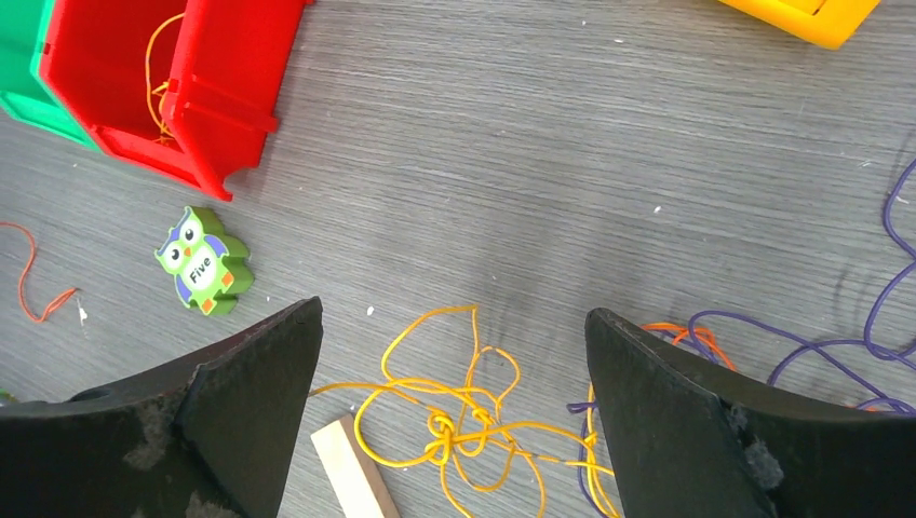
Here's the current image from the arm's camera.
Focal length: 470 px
Operator: Quick check: fingertips to the red bin @ <220, 51>, along the approach axis, how far? A rough figure will do. Answer in a sentence.
Robot: The forward offset of the red bin @ <220, 51> from the gripper's fingertips along the tool axis is 18cm.
Operator: How far to go forward till I'm level with the green bin @ <29, 103>? A rough figure will do. Answer in a sentence.
Robot: Ignoring sideways offset, the green bin @ <29, 103> is ahead of the fingertips along the tool axis by 23cm.
Operator: Fingertips to the wooden block @ <351, 469>, what's the distance? A rough figure will do. Answer in a sentence.
Robot: The separation between the fingertips and the wooden block @ <351, 469> measures 18cm.
Operator: Need the left-right offset of the green bin @ <29, 103> wrt the fingertips. A rough figure will do. Answer in a sentence.
Robot: For the fingers to line up with the green bin @ <29, 103>, the hand should shift 32cm to the left.
Operator: The gripper needs to line up with the red bin @ <220, 51>; what side-to-side move does that take? A rough figure will do. Answer in a sentence.
Robot: The side offset from the fingertips to the red bin @ <220, 51> works out to 13cm to the left.
